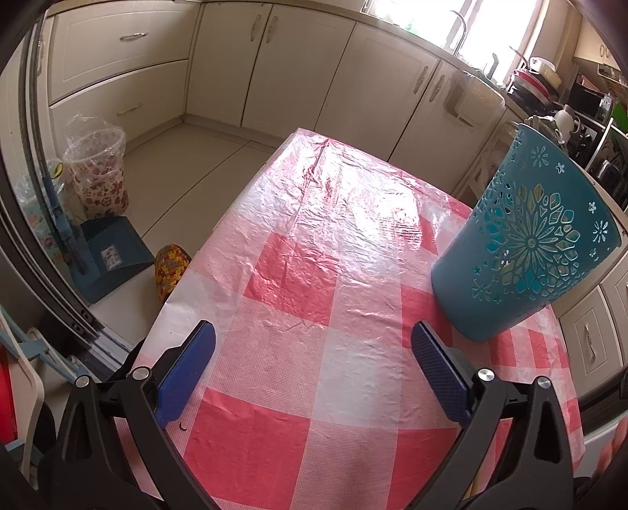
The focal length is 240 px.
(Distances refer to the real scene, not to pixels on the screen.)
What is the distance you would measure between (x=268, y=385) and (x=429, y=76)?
3.672 ft

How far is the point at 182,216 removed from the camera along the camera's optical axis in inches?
28.30

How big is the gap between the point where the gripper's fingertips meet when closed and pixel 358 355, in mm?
38

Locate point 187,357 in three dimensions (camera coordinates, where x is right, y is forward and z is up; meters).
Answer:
(-0.049, 0.080, -0.041)

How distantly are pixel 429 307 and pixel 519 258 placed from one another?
86 mm

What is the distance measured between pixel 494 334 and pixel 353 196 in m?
0.196

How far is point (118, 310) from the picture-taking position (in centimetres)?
45.6

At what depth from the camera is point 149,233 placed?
0.633 meters

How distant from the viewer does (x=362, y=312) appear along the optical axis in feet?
0.515

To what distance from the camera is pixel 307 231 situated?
187 mm

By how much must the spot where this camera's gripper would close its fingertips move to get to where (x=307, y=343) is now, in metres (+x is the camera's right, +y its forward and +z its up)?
(-0.002, 0.001, -0.015)

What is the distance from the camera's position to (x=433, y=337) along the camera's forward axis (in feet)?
0.299

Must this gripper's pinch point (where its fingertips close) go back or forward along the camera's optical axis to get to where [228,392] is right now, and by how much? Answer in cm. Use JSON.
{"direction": "back", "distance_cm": 3.2}

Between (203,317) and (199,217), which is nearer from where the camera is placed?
(203,317)

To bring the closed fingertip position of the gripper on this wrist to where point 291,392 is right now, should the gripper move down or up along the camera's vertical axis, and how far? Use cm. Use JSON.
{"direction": "down", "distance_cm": 3.6}

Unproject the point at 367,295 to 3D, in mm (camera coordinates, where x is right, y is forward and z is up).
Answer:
(39, 168, -29)

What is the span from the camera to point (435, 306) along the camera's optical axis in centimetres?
18.4

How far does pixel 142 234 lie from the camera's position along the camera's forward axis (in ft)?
2.036

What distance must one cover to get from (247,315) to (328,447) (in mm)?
85

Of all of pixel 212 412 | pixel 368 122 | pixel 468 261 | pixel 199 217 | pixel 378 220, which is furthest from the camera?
pixel 368 122

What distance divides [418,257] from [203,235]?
660 mm

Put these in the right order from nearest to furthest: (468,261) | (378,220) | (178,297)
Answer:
(178,297) → (468,261) → (378,220)

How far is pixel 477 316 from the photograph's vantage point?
156 mm

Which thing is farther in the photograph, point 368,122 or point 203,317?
point 368,122

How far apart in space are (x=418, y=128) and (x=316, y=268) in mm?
1024

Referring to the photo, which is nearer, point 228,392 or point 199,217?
point 228,392

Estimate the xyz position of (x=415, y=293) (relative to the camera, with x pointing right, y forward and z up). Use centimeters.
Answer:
(8.6, 18.6, -3.2)
